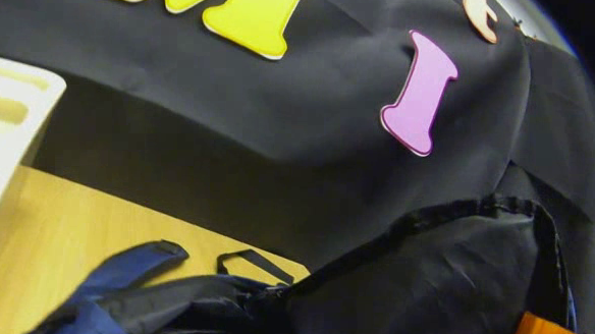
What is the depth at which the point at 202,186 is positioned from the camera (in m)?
0.490

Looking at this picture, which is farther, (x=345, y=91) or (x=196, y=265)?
(x=345, y=91)

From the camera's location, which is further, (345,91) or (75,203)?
(345,91)

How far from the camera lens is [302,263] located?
0.645 metres

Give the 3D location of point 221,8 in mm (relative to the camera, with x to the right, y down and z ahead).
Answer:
(-79, -274, 428)

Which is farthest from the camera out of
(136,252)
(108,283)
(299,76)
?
(299,76)

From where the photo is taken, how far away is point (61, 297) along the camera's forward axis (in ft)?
0.653

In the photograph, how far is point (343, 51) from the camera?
1.680 ft

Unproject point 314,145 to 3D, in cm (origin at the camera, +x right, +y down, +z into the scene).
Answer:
(2.9, -4.1, 53.8)

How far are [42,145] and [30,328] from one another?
0.321 m

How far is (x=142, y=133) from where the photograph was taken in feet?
1.374

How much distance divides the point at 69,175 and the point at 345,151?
452 millimetres

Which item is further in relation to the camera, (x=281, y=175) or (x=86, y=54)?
(x=281, y=175)

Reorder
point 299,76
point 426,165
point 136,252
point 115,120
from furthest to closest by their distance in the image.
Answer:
point 426,165
point 299,76
point 115,120
point 136,252

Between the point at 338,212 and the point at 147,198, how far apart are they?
1.154ft

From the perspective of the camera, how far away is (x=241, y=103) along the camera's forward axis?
463 mm

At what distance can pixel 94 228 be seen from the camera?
32.7cm

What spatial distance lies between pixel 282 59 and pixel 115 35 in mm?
241

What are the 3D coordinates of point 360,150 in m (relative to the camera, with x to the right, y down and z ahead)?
(0.114, -0.038, 0.577)

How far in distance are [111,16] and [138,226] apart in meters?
0.357

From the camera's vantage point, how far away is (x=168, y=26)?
15.92 inches

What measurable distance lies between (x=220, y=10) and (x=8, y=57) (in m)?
0.311

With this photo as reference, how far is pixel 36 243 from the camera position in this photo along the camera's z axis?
0.778 ft
